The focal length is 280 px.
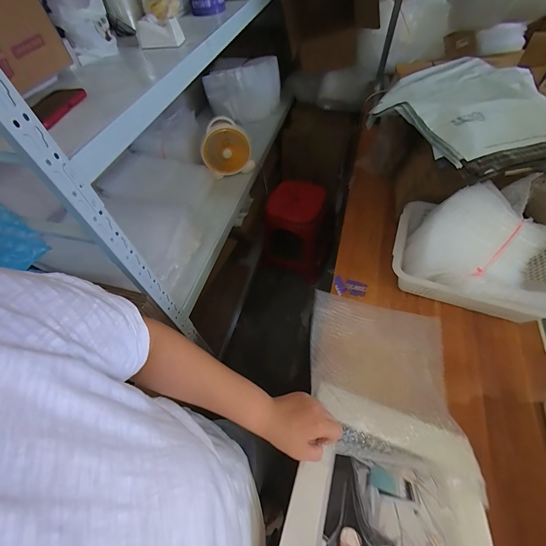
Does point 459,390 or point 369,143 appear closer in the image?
point 459,390

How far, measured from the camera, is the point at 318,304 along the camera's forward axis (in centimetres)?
65.3

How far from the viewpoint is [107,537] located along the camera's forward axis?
6.19 inches

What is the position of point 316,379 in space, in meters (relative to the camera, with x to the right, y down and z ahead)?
(0.080, 0.194, 0.516)

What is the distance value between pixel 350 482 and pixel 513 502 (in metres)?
0.326

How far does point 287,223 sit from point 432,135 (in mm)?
912

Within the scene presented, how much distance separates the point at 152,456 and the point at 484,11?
1.308 m

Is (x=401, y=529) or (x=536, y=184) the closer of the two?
(x=401, y=529)

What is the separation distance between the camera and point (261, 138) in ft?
4.824

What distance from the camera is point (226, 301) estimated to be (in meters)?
1.513

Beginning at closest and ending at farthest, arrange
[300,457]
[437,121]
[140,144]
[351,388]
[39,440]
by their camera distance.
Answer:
[39,440] → [300,457] → [351,388] → [437,121] → [140,144]

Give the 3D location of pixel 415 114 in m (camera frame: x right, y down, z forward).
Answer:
(0.320, -0.358, 0.637)

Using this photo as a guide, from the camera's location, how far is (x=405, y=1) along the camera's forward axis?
3.998 feet

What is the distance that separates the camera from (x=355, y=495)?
1.281 feet

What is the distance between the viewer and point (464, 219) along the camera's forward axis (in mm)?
587

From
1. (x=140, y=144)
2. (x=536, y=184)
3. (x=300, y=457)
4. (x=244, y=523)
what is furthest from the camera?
(x=140, y=144)

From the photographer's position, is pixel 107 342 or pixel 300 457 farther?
pixel 300 457

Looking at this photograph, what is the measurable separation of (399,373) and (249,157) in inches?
42.01

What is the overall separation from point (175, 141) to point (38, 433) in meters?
1.407

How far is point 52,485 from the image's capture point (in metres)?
0.151

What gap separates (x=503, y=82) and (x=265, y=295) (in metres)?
1.217

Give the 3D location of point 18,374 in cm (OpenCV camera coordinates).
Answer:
(-14.4, 5.8, 16.1)

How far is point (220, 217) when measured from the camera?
1.109 metres
